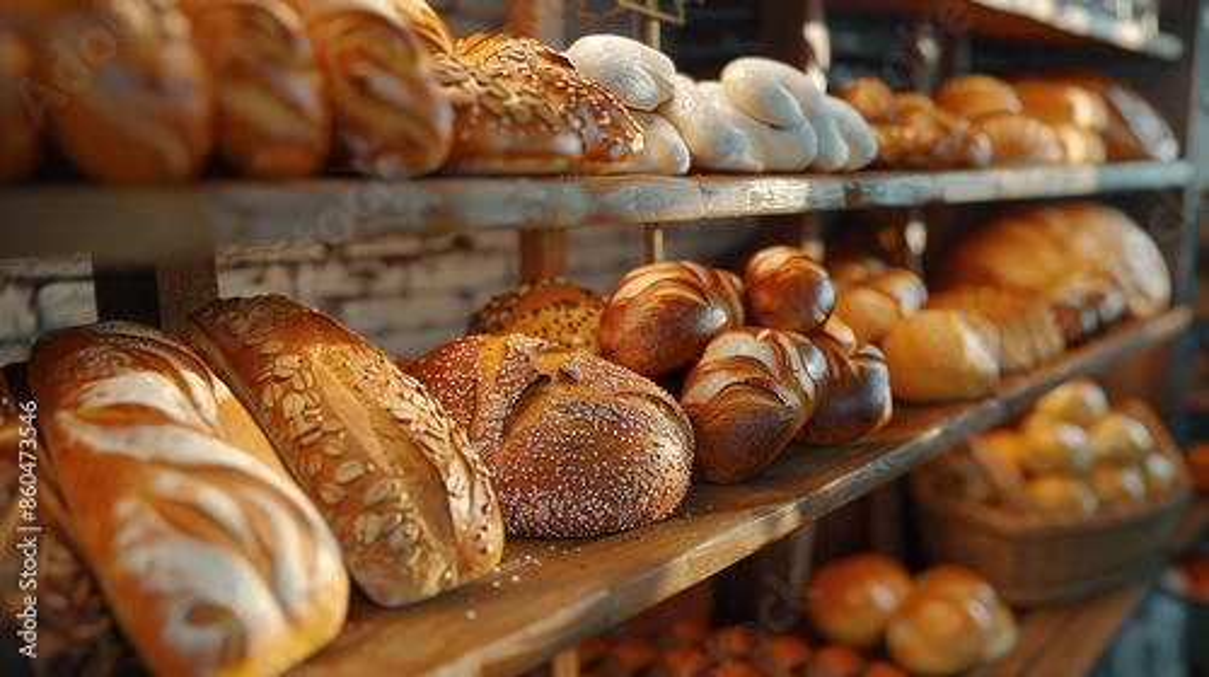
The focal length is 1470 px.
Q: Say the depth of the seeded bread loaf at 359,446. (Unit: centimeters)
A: roughly 94.5 centimeters
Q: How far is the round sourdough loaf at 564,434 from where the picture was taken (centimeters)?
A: roughly 104.5 centimeters
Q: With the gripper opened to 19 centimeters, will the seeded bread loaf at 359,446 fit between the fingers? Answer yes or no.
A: yes
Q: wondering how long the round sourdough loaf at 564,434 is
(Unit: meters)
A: roughly 0.212 meters
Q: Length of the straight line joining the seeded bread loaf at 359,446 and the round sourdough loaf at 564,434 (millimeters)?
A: roughly 164 millimeters
